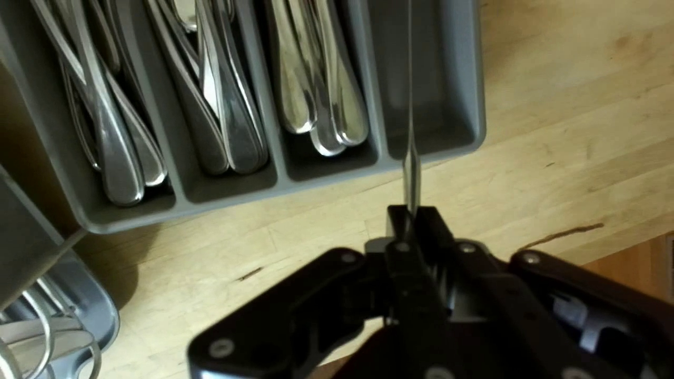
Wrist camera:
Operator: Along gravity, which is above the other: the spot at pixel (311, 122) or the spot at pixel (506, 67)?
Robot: spot at pixel (311, 122)
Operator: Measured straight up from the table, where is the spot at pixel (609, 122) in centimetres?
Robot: 0.0
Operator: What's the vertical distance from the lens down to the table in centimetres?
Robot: 27.0
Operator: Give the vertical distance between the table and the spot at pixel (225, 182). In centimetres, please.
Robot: 2.7
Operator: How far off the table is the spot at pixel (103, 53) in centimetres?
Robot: 3.0
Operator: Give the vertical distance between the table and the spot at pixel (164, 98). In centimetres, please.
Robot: 2.9
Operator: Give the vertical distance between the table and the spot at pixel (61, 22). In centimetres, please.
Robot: 3.4
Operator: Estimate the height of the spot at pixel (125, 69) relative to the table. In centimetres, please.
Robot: 2.9
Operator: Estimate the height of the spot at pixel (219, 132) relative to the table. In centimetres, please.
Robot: 1.8
